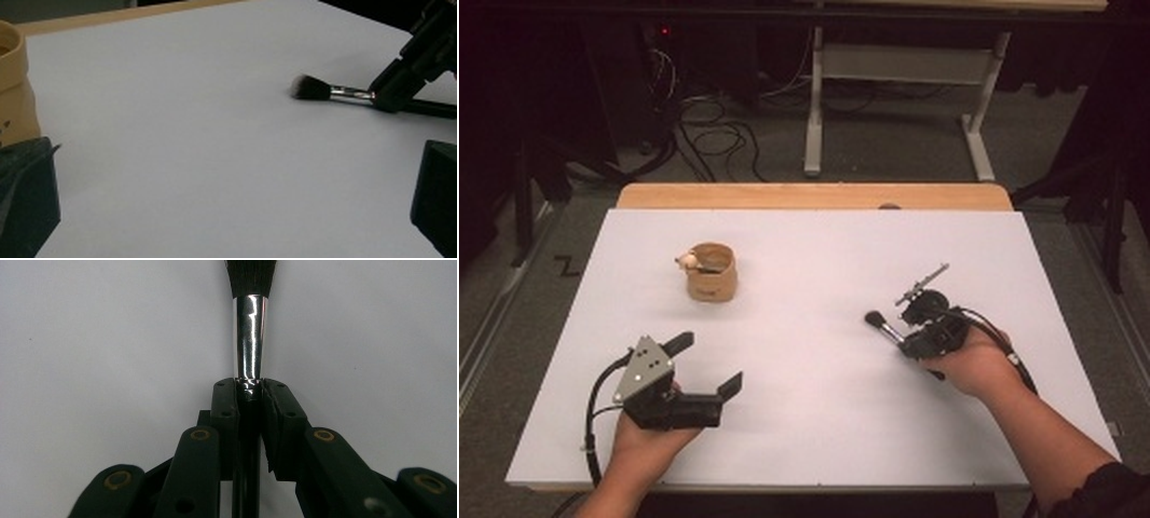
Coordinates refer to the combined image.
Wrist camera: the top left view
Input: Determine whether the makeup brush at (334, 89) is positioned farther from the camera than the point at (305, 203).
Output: yes
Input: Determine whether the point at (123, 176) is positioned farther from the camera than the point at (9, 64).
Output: yes
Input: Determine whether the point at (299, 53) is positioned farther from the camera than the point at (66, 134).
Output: yes
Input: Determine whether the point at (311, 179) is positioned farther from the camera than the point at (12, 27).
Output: yes
